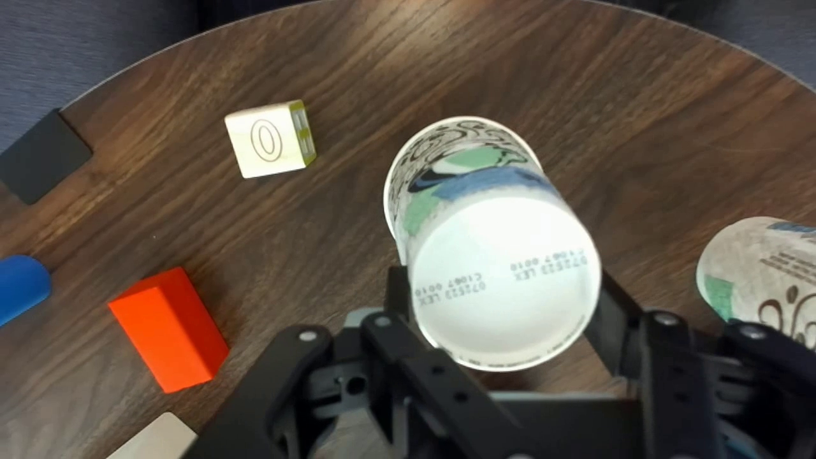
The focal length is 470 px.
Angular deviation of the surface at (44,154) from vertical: 89°
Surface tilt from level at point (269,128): 1°
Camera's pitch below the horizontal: 72°
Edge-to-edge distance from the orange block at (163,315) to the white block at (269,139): 7.4 cm
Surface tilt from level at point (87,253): 0°
